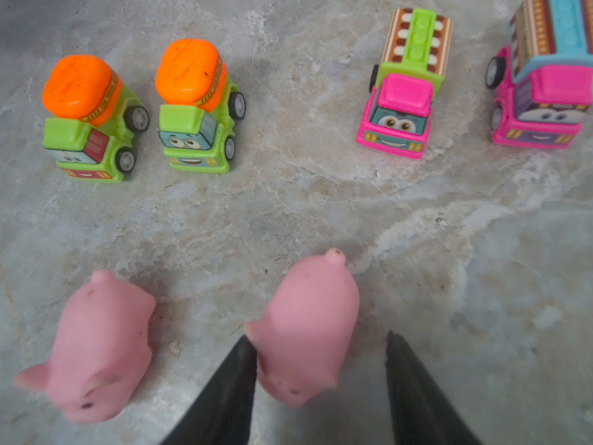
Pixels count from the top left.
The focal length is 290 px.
**Turn this picture through a full turn: is the pink pig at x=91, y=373 then on the right or left of it?**
left

**If one sentence says the pink pig is not left of centre and another says the pink pig is not right of centre, which sentence is correct, the second or the first?**
the second

**Would the green roof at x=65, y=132 appear on the left or right if this photo were shown unmirrored?**
left

